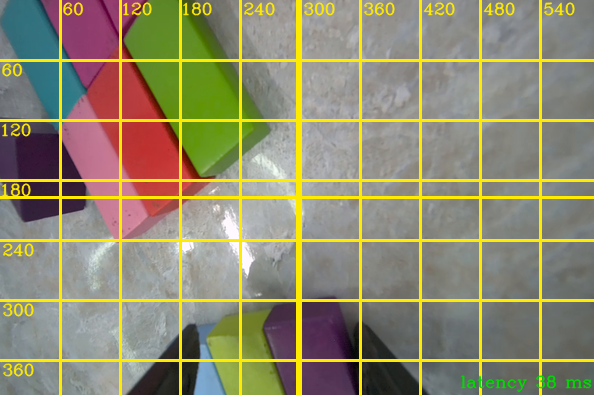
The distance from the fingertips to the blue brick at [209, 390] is 5 cm.
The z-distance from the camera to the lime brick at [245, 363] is 10 cm.
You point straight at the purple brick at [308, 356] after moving 1 cm to the right and 0 cm down.
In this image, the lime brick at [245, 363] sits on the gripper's left.
